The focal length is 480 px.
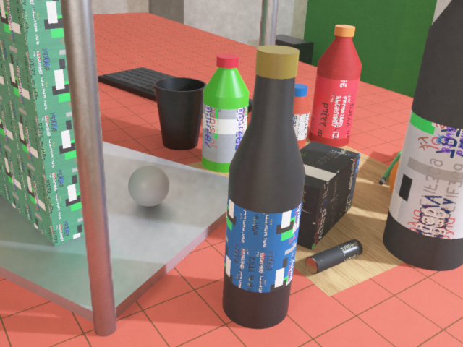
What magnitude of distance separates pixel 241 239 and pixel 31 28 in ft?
0.80

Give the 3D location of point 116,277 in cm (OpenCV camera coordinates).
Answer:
(-10.6, 9.6, 44.5)

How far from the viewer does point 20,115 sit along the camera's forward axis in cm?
45.2

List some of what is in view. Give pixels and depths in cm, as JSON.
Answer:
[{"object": "bottle", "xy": [336, 90], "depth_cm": 74.7}]

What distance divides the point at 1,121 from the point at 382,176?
50.3cm

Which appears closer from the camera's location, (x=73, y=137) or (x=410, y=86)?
(x=73, y=137)

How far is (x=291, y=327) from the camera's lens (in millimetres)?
416

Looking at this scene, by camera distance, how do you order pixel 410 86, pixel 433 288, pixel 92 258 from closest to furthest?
pixel 92 258 < pixel 433 288 < pixel 410 86

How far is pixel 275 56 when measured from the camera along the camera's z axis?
325 mm

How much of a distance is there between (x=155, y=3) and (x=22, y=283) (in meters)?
3.12

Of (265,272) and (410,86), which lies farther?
(410,86)

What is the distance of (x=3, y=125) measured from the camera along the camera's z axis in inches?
19.45

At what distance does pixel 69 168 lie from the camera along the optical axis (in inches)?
18.25

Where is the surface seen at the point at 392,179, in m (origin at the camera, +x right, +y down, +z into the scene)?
(0.202, 0.008, 0.602)

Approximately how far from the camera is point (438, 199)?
0.47 m

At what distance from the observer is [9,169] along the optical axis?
0.52 meters

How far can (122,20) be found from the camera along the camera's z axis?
1.83m

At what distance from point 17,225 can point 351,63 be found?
1.702ft
